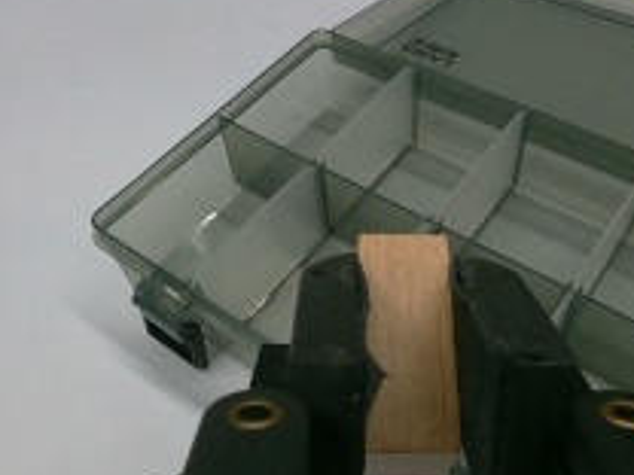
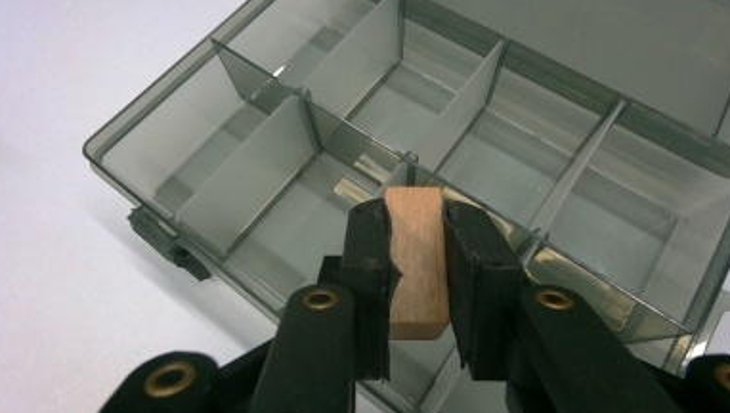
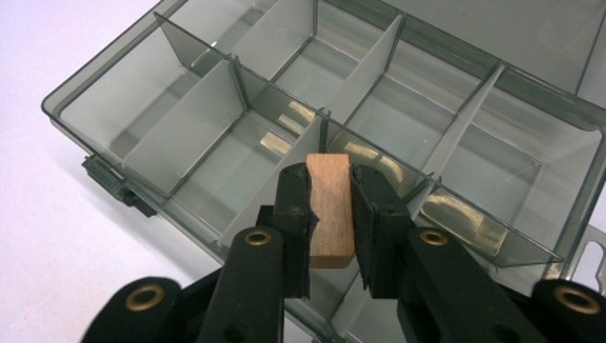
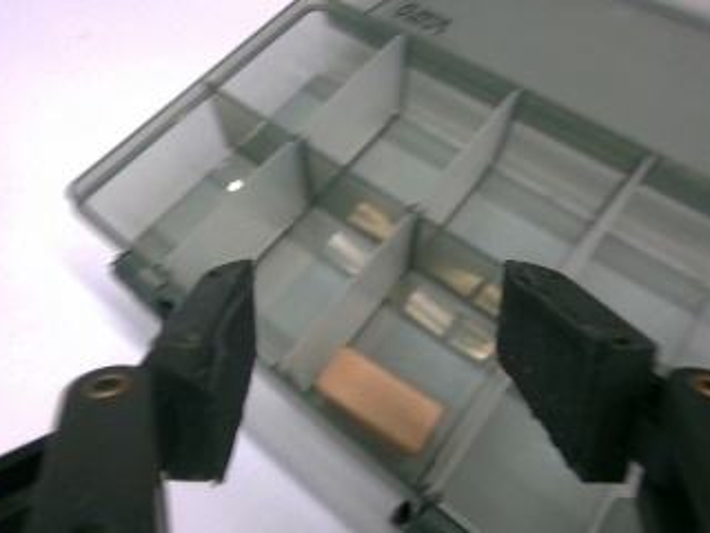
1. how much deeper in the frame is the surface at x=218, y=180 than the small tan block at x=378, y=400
The surface at x=218, y=180 sits 2.3 inches further back.
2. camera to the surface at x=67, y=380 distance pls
It's about 6.7 inches away.
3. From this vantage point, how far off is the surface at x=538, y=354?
I'd say 3.4 inches.
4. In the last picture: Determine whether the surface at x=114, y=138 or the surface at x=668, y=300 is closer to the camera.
The surface at x=668, y=300, by the look of it.
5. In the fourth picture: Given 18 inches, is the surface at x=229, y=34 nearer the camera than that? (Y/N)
Y
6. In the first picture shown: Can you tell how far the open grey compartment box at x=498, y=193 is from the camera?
10.2 inches, roughly.
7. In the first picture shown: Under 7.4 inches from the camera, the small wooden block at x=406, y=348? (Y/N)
Y
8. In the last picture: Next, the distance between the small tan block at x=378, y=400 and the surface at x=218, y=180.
4.6 inches
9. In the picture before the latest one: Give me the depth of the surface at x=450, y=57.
It's 5.5 inches away.
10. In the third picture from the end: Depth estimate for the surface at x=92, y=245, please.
7.0 inches from the camera.
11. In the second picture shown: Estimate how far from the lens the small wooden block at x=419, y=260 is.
That's 3.6 inches.
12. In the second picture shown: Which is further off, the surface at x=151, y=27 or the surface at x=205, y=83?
The surface at x=151, y=27 is more distant.
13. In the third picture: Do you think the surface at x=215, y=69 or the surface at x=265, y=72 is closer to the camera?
The surface at x=215, y=69, by the look of it.
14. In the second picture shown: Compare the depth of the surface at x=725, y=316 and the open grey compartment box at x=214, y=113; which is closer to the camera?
The surface at x=725, y=316 is closest.
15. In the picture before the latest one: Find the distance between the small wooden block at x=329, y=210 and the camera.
3.7 inches, roughly.
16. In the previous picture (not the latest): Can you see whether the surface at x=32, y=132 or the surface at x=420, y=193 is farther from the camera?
Farther: the surface at x=32, y=132
